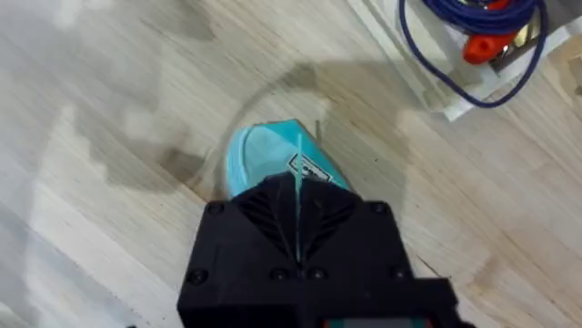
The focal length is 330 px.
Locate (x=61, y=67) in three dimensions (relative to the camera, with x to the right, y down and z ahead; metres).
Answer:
(-0.210, -0.082, 0.298)

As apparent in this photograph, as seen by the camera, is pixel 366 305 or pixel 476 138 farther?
pixel 476 138

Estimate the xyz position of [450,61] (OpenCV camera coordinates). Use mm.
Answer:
(113, -71, 242)

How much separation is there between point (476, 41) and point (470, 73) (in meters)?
0.026

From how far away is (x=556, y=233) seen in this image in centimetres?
28.6

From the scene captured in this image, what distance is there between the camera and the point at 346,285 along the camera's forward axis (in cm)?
11.2

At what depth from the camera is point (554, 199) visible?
0.925ft

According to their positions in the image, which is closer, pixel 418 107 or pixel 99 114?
pixel 418 107

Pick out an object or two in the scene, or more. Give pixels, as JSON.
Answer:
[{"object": "blue cord", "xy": [482, 17]}]

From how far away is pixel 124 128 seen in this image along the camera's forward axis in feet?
0.993

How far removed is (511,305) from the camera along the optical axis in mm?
300

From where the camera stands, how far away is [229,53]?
11.22 inches

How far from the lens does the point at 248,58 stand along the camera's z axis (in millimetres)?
284

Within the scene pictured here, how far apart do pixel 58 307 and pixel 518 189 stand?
1.486 feet

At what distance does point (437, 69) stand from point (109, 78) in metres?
0.276

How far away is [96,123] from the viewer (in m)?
0.304

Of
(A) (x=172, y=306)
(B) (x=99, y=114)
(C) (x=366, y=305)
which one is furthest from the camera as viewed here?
(A) (x=172, y=306)

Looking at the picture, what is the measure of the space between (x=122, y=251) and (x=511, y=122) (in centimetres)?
37.0
